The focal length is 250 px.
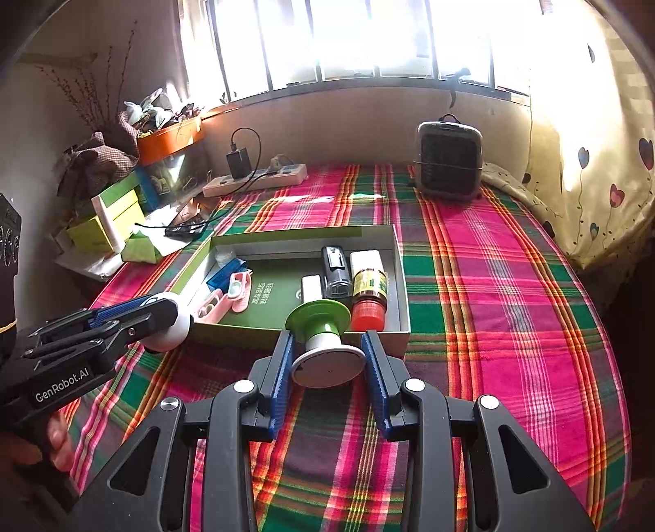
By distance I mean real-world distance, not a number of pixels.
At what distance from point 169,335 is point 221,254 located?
18.7 cm

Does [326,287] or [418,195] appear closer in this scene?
[326,287]

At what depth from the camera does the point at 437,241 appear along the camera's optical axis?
0.30 m

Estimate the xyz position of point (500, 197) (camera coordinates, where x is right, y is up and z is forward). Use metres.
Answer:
(0.341, 0.150, 0.387)

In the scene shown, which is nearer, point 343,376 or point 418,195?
point 343,376

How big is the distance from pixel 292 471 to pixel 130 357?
0.23 m

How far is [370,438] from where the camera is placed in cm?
14.6

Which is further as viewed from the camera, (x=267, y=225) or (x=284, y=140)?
(x=284, y=140)

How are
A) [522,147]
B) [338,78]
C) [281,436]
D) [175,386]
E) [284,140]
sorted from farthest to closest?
[284,140] > [338,78] > [522,147] > [175,386] > [281,436]

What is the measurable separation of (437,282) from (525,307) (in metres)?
0.10

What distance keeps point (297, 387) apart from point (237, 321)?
0.315 ft

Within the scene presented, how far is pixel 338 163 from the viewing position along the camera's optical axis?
59.3cm

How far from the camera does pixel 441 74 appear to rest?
0.39m

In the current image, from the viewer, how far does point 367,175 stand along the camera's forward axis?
504 millimetres

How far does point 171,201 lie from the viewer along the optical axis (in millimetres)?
605

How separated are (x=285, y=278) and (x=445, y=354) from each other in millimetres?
185

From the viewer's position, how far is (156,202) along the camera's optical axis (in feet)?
1.99

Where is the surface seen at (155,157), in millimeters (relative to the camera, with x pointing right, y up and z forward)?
(-455, 312, 506)

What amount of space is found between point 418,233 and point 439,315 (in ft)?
0.47

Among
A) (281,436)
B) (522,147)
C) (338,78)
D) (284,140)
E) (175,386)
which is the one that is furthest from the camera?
(284,140)

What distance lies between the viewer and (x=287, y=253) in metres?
0.31

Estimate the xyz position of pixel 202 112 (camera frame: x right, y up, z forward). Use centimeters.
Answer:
(-37.4, 49.3, 58.0)

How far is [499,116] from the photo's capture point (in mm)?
392
